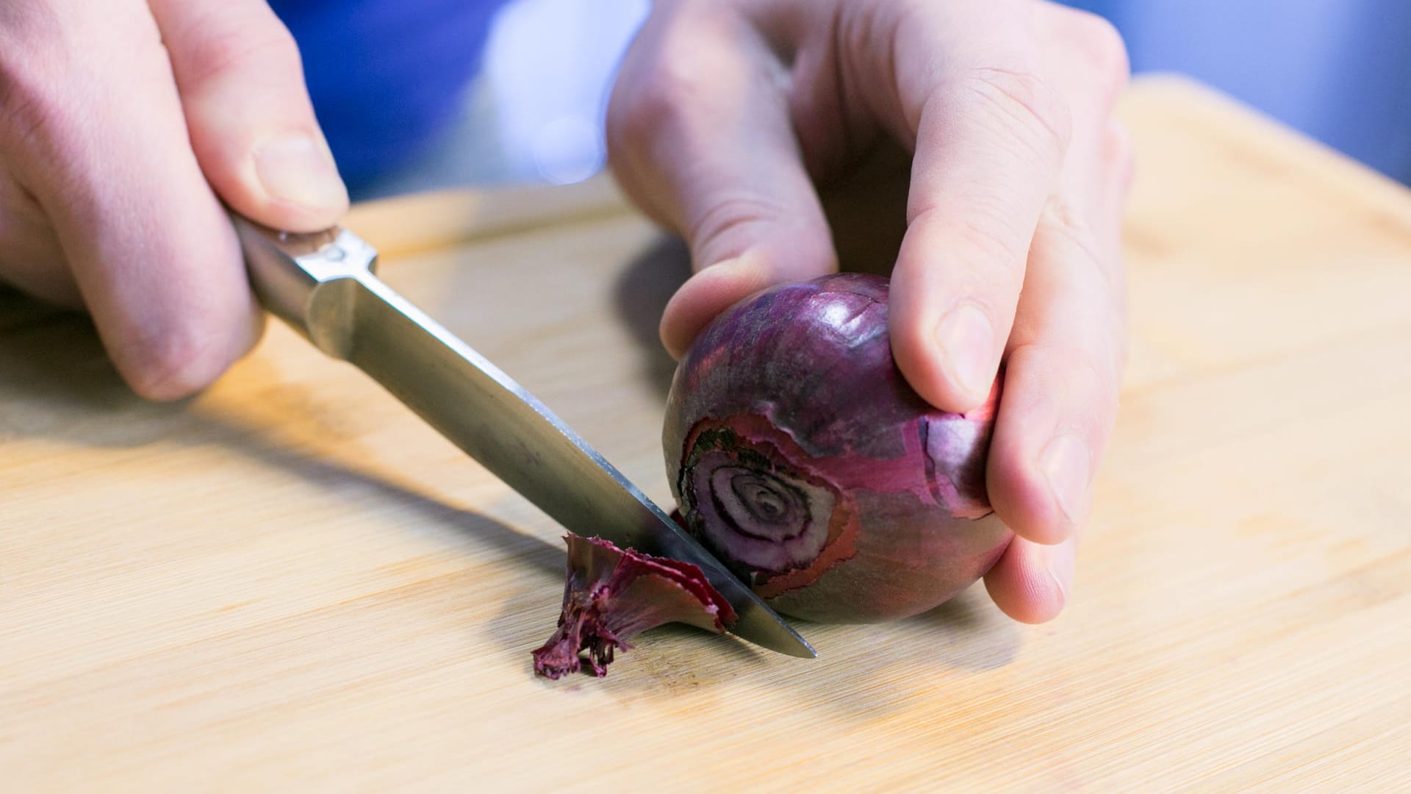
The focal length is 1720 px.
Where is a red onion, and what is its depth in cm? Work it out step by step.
Position in the image: (829, 458)
Endpoints: (713, 323), (944, 599)
Span in the image = √((944 − 713)² + (599 − 323)²) = 360 px
Actual span ≈ 5.9 cm
Depth = focal length × actual span ÷ span in the image = 1720 × 5.9 ÷ 360 = 28.2 cm
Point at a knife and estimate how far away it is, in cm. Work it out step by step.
Position in the image: (475, 406)
Endpoints: (233, 219), (813, 656)
Span in the image = √((813 − 233)² + (656 − 219)²) = 726 px
Actual span ≈ 13.5 cm
Depth = focal length × actual span ÷ span in the image = 1720 × 13.5 ÷ 726 = 32.0 cm
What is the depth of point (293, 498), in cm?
32.8
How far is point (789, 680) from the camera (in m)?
0.296
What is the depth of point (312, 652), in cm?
29.2
